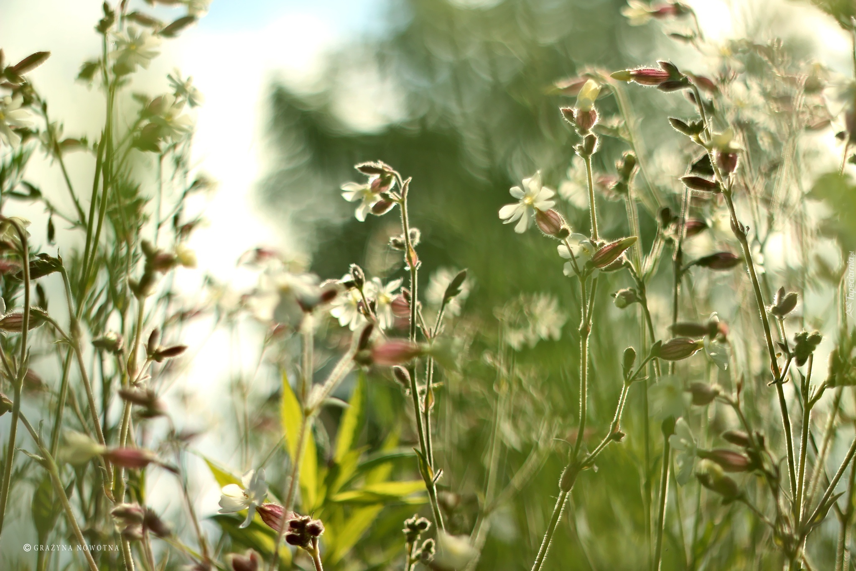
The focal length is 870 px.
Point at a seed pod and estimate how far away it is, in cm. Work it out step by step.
Pixel: (727, 459)
Edges: (698, 451), (750, 466)
Span in pixels = √((750 − 698)² + (466 − 451)²) = 54 px
Physical span ≈ 1.4 cm
Depth = focal length × physical span / span in pixels = 870 × 1.4 / 54 = 22.6 cm
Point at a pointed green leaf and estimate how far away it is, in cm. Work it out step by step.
Pixel: (351, 420)
Edges: (339, 462), (365, 373)
Span in pixels = √((365 − 339)² + (462 − 373)²) = 93 px
Physical span ≈ 3.8 cm
Depth = focal length × physical span / span in pixels = 870 × 3.8 / 93 = 35.5 cm
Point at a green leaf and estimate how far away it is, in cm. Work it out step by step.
Pixel: (382, 492)
Edges: (330, 499), (424, 486)
Span in pixels = √((424 − 330)² + (499 − 486)²) = 95 px
Physical span ≈ 3.3 cm
Depth = focal length × physical span / span in pixels = 870 × 3.3 / 95 = 30.2 cm
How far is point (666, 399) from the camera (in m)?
0.23
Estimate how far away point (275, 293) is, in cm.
20.2
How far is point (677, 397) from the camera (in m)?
0.22
